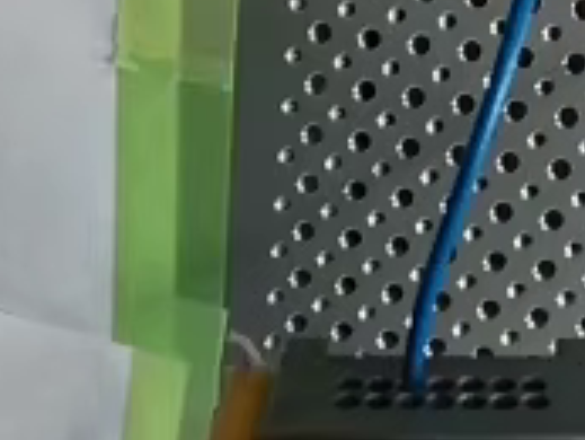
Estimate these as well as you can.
distance camera to pixel (299, 45) (metres):
0.41
pixel (35, 248) camera distance (metres):
0.46
pixel (241, 245) depth value (metres):
0.43
